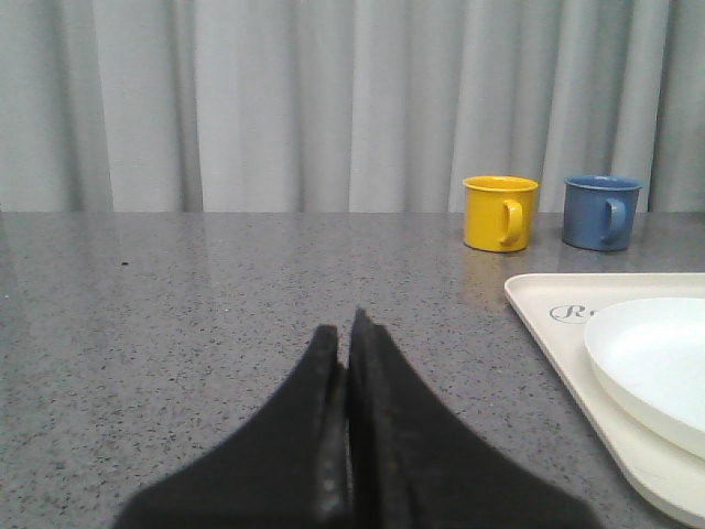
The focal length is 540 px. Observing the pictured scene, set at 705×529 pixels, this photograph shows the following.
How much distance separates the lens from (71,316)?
41.5cm

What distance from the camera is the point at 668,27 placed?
0.656 metres

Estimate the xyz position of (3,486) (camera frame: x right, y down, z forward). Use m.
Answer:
(-0.155, 0.109, 0.241)

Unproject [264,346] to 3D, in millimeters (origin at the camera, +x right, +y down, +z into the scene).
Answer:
(-59, 71, 363)

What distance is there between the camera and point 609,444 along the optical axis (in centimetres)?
25.2

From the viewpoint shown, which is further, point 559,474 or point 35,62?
point 35,62

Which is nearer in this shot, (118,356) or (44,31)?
(118,356)

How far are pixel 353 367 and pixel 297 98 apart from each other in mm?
624

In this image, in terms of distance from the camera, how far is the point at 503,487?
62 millimetres

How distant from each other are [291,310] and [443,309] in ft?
0.389

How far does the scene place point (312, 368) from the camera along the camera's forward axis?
0.326 ft

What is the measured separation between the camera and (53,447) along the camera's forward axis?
267 millimetres

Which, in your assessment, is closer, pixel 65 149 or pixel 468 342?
pixel 468 342

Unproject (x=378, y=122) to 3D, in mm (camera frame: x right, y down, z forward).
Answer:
(32, -151, 699)

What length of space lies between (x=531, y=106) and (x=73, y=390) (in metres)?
0.608

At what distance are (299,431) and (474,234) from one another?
0.515 meters

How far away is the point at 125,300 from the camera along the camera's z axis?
44.5 cm

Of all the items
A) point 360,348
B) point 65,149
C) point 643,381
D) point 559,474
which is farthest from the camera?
point 65,149

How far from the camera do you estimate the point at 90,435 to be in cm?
27.5

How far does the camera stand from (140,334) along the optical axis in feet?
1.257

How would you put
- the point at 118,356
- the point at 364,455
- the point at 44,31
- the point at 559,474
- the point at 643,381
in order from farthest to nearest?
the point at 44,31
the point at 118,356
the point at 643,381
the point at 559,474
the point at 364,455

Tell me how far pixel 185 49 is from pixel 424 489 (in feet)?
2.351
